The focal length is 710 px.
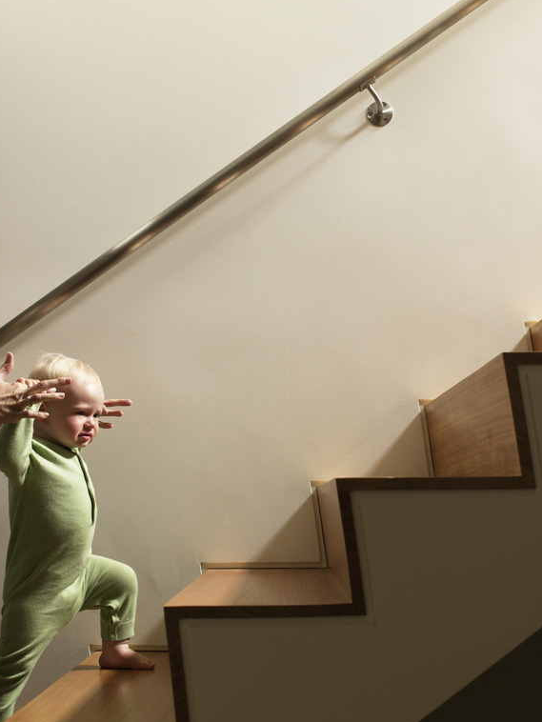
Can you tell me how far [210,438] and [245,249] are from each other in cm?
38

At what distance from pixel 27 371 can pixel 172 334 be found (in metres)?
0.28

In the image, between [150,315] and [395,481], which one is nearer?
[395,481]

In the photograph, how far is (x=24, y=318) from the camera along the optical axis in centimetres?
133

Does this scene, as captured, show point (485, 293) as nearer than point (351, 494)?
No

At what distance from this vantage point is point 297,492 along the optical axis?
52.4 inches

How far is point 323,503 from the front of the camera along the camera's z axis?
122 centimetres

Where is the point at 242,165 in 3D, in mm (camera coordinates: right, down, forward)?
(-55, -377, 1376)

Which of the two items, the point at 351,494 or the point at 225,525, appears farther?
the point at 225,525

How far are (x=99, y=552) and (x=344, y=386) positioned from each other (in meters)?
0.55

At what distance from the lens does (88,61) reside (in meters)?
1.49

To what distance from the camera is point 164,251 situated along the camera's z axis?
141 cm

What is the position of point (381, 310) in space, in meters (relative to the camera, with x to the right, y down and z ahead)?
(0.22, -0.10, 1.40)

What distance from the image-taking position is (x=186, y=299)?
4.59ft

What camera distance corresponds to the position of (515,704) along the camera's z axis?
1.23 meters

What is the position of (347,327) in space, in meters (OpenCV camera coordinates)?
(0.15, -0.07, 1.39)

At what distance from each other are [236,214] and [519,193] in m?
0.58

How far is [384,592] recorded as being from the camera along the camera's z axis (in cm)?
79

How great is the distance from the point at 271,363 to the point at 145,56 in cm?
70

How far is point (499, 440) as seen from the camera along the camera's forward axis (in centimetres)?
90

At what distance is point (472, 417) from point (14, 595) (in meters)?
0.74
